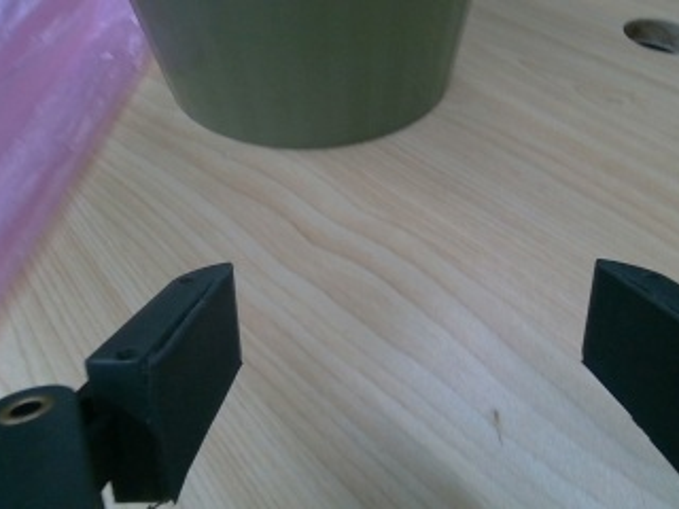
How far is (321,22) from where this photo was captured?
174 millimetres

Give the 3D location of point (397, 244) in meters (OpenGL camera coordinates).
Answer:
(0.024, 0.004, -0.187)

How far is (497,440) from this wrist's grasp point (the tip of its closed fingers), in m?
0.065

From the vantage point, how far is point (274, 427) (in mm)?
144

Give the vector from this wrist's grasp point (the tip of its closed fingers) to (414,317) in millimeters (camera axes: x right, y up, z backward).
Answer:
(11, -16, -55)

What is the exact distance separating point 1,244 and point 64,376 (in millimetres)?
74

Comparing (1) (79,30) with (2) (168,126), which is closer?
(2) (168,126)

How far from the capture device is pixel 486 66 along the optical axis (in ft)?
0.886

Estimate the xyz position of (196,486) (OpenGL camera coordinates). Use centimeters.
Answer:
(-4.1, -6.6, -13.4)

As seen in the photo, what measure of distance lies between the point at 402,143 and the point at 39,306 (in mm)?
167

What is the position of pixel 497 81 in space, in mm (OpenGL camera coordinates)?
(92, 100, -260)

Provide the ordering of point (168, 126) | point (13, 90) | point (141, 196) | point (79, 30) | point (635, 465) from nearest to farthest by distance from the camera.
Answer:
1. point (635, 465)
2. point (141, 196)
3. point (168, 126)
4. point (13, 90)
5. point (79, 30)

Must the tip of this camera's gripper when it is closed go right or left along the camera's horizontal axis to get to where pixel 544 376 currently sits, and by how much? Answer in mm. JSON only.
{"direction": "right", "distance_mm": 52}

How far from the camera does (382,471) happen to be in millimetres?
134

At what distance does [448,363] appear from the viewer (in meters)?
0.154

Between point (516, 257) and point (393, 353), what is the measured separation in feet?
0.217

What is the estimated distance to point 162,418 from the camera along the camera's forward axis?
0.213ft

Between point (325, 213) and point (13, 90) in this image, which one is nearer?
point (325, 213)

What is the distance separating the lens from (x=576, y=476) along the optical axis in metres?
0.131

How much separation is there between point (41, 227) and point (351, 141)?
13.9 centimetres

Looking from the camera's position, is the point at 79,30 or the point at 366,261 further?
the point at 79,30

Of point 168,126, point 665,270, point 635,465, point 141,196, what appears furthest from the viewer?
point 168,126

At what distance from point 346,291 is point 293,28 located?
0.102m

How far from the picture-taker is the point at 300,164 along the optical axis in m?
0.219

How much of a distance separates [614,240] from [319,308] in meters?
0.125

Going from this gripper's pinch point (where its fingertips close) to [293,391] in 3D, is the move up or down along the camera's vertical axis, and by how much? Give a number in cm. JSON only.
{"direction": "down", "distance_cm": 3.8}

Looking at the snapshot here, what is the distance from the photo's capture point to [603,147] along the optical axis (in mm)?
221
